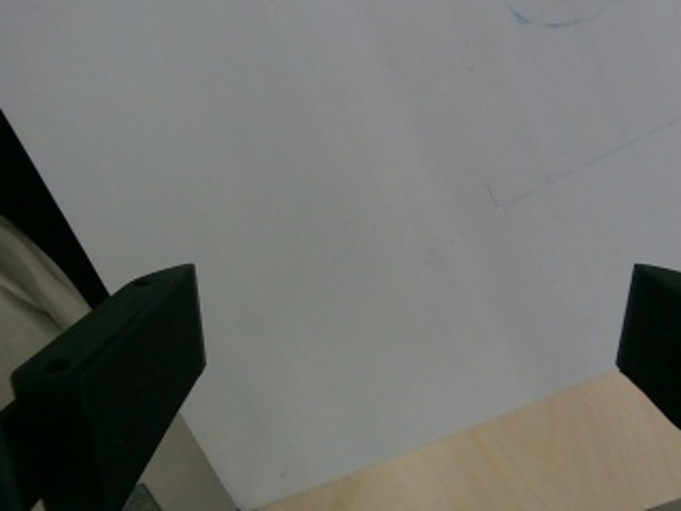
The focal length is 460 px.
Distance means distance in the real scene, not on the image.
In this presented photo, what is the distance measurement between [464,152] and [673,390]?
219 mm

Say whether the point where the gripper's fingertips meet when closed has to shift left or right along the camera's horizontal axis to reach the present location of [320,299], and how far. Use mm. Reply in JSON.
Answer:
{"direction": "left", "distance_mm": 28}

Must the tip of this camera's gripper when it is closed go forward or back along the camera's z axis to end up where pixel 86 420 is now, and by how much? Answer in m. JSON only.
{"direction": "back", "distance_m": 0.052}

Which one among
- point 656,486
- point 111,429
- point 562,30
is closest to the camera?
point 111,429

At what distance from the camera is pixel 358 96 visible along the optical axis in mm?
283

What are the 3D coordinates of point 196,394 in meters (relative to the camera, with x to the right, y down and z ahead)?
(-0.100, 0.097, 0.328)

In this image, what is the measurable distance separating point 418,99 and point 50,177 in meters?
0.248

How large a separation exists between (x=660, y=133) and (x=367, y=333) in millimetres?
217

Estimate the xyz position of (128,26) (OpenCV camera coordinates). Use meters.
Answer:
(-0.132, -0.144, 0.296)

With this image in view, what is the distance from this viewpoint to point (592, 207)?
275 mm

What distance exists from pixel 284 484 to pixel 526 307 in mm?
210

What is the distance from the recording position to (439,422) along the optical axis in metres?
0.310

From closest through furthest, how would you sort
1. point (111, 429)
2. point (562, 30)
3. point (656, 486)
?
point (111, 429)
point (562, 30)
point (656, 486)

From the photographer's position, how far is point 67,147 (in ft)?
1.028

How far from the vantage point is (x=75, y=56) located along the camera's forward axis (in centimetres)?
30.3

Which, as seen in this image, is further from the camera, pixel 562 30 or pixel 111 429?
pixel 562 30

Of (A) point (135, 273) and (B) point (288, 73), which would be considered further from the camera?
(A) point (135, 273)

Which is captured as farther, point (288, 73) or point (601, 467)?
point (601, 467)

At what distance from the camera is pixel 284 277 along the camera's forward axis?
0.307 metres

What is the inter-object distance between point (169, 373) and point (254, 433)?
27.2cm

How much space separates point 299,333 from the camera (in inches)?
12.30

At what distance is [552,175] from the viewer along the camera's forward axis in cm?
27.5

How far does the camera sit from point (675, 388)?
3.10 inches

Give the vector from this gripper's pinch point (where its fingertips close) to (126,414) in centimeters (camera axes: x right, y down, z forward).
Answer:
(-4.6, 1.6, -4.4)

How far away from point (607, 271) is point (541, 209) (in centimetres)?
5.7

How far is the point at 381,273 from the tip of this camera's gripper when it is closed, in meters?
0.187

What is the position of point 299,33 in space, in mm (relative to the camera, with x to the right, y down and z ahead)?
(-25, -135, 282)
